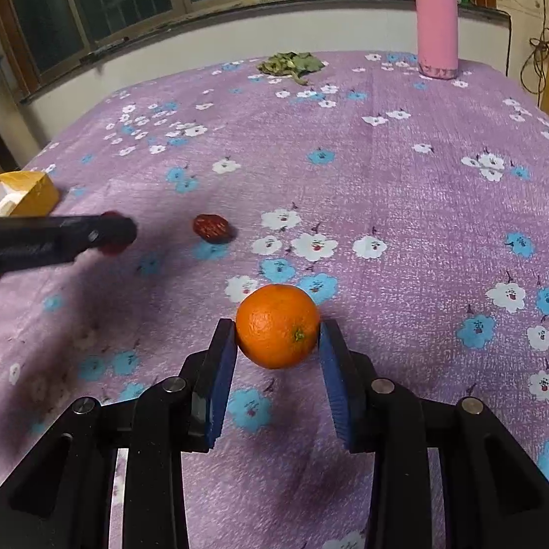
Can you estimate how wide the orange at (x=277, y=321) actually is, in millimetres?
About 31 millimetres

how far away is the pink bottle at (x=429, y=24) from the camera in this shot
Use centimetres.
About 30.8 centimetres

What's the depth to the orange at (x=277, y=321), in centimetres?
About 10.9 centimetres

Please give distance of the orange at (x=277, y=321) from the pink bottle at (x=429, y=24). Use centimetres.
About 46.2 centimetres

